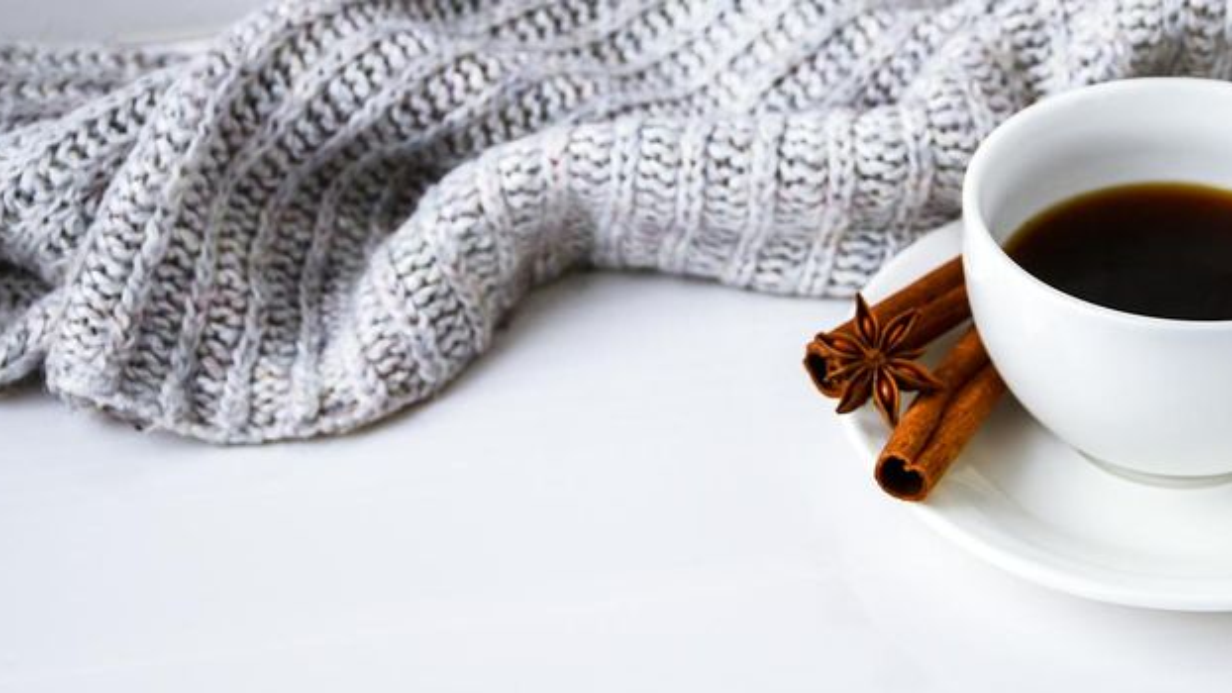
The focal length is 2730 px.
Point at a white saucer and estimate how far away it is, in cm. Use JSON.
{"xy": [1231, 521], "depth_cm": 57.6}
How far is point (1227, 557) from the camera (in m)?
0.566
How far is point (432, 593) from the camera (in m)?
0.586
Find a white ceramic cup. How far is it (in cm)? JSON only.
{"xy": [1209, 361], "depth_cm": 53.1}
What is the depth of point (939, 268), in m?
0.616
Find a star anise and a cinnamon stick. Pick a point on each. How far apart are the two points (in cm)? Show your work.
Star anise: pixel (874, 361), depth ≈ 58.3 cm
Cinnamon stick: pixel (939, 422), depth ≈ 58.0 cm
Offset across the image ≈ 1.9 cm
Depth offset = 58.3 - 58.0 = 0.3 cm
Total distance = √(offset across the image² + depth offset²) = √(1.9² + 0.3²) = 1.9 cm
